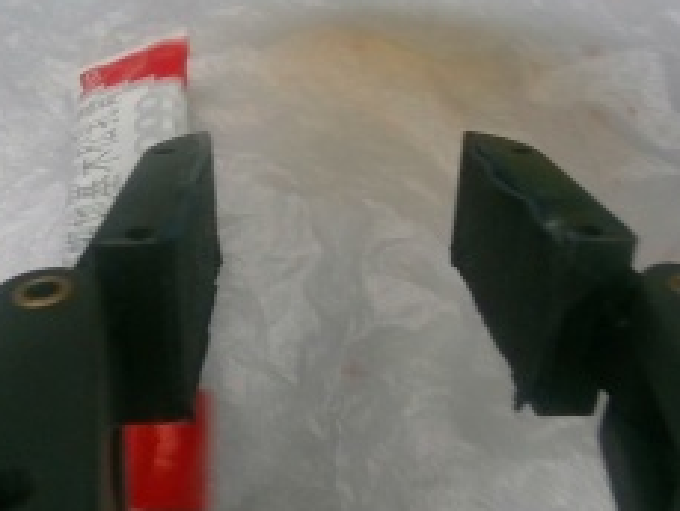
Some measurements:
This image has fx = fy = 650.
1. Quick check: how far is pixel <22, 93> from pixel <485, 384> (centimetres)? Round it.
13 centimetres
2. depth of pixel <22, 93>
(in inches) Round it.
6 inches
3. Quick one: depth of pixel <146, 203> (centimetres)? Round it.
9 centimetres
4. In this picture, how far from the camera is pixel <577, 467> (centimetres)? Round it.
13 centimetres
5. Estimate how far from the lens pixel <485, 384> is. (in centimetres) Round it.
13 centimetres
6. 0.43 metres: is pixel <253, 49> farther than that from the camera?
no
